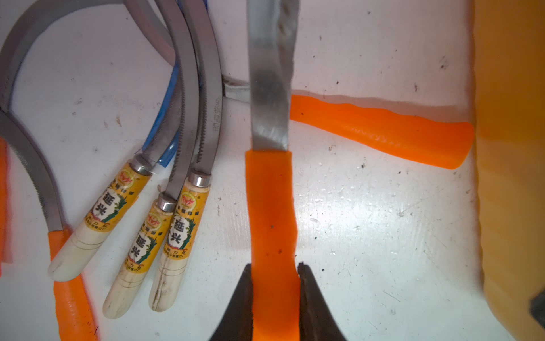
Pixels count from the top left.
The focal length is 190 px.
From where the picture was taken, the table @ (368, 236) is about 174 millimeters away.
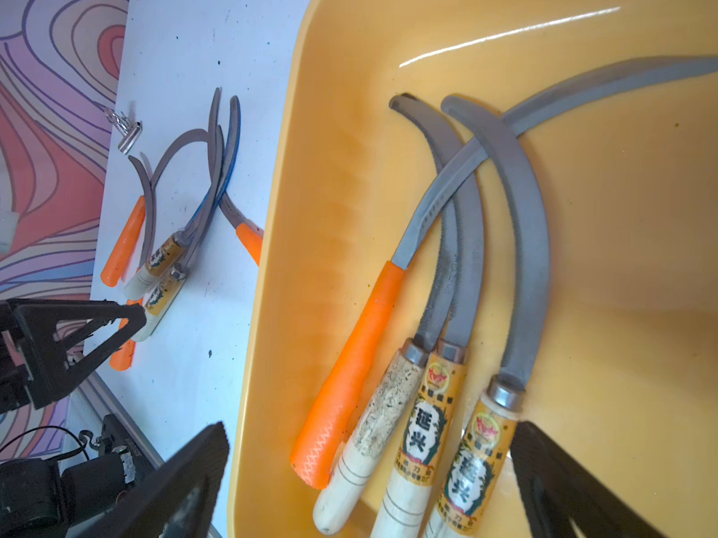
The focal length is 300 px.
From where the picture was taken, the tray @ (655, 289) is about 130 millimeters away.
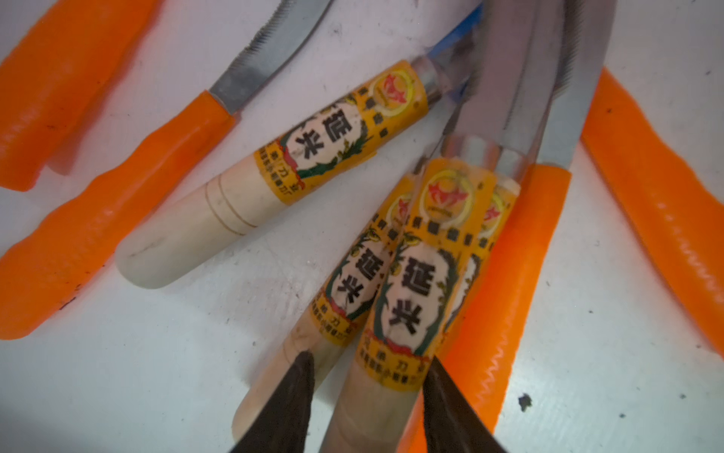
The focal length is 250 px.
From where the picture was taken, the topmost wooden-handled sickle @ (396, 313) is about 77 millimeters away.
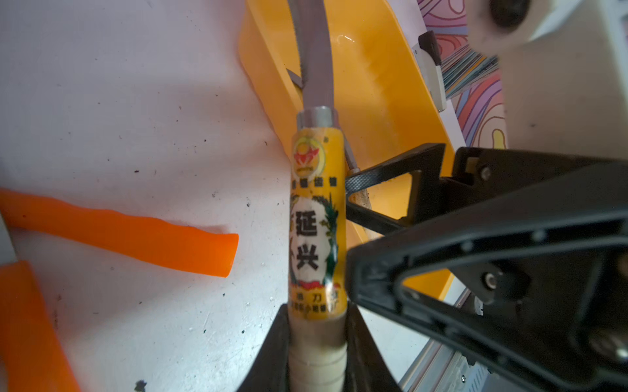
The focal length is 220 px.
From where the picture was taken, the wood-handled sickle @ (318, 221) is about 80 millimeters away.
